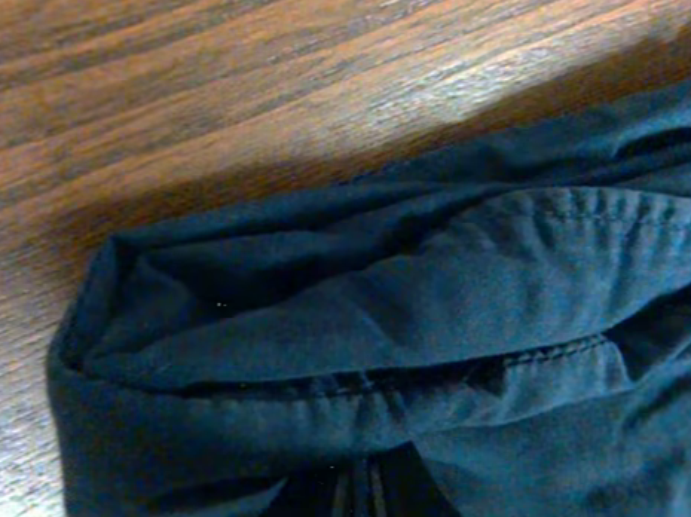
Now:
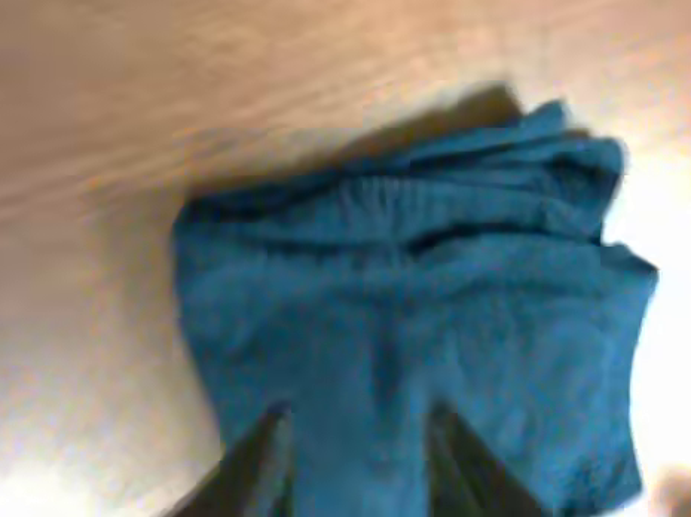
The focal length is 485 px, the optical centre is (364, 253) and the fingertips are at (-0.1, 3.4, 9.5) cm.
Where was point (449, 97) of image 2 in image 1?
[674, 15]
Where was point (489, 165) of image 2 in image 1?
out of view
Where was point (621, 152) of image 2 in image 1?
out of view
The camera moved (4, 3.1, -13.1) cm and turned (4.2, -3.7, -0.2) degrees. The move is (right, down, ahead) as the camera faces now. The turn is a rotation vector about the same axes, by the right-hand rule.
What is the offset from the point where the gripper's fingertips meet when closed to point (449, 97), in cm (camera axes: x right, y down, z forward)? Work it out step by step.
Same point in image 1: (674, 15)
Lens distortion: small
Corrected for the turn = (674, 15) rotated by (-4.2, 3.7, 0.2) degrees = (709, 49)
Parallax in x = 709 - 449 = 260 px
Pixels from centre = 709 - 364 = 345 px
Depth = (focal length * move right - pixels from centre * move ahead) / parallax = (485 * 4 - 345 * (-13.1)) / 260 = (1940 - (-4519.5)) / 260 = 6459.5 / 260 = 24.8 cm
Right of the camera = (x - centre x) * depth / focal length = (449 - 364) * 24.8 / 485 = 4.3 cm
Down from the camera = (y - centre y) * depth / focal length = (97 - 253) * 24.8 / 485 = -8.0 cm
Offset = (right, down, depth) - fingertips = (4.3, -8.0, 24.8) - (-0.1, 3.4, 9.5) = (4.4, -11.4, 15.3) cm
If I closed now, would that point be between the fingertips? no
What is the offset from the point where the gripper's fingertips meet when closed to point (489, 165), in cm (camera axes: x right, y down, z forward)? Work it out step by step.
Same point in image 1: out of view, so can't triangulate
Depth by eye: about 25.4 cm
Right of the camera = (x - centre x) * depth / focal length = (489 - 364) * 25.4 / 485 = 6.5 cm
Down from the camera = (y - centre y) * depth / focal length = (165 - 253) * 25.4 / 485 = -4.6 cm
Offset = (right, down, depth) - fingertips = (6.5, -4.6, 25.4) - (-0.1, 3.4, 9.5) = (6.6, -8.0, 15.9) cm
If I closed now, would that point be between the fingertips? no
